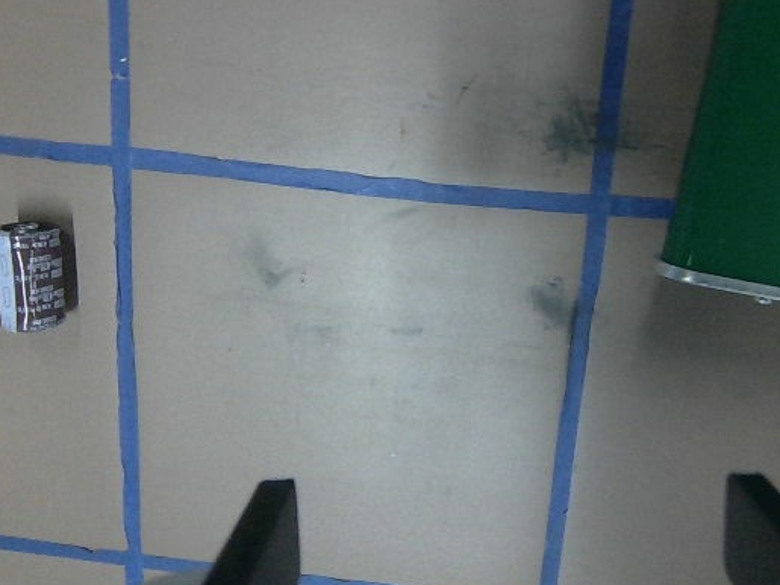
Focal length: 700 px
<question>Project the fingertip-to-capacitor vector onto the approach axis: how long is it, in m? Reply in plain English.</question>
<answer>0.190 m from the fingertips.</answer>
<question>Give the vertical distance between the gripper's pointing direction and the capacitor in the hand-mounted camera view. I need it in m. Reply in plain English.</question>
<answer>You need 0.021 m up.</answer>
<question>Which side would I find the capacitor on relative to my fingers, left or right? Reply in plain English.</question>
<answer>For the capacitor, it's left.</answer>
